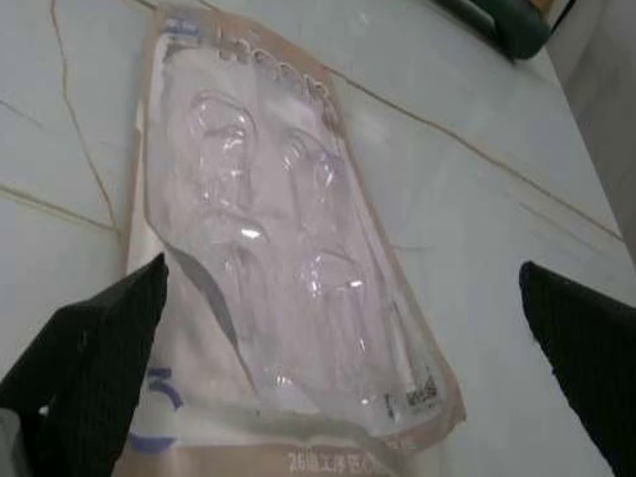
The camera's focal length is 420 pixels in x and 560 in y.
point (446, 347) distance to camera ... 6.4 in
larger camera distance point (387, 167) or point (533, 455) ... point (387, 167)
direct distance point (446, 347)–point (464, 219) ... 2.8 in
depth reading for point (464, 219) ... 8.5 in
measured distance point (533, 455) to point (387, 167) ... 4.5 in
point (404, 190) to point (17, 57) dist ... 6.5 in
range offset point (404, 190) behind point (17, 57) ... 2.4 in
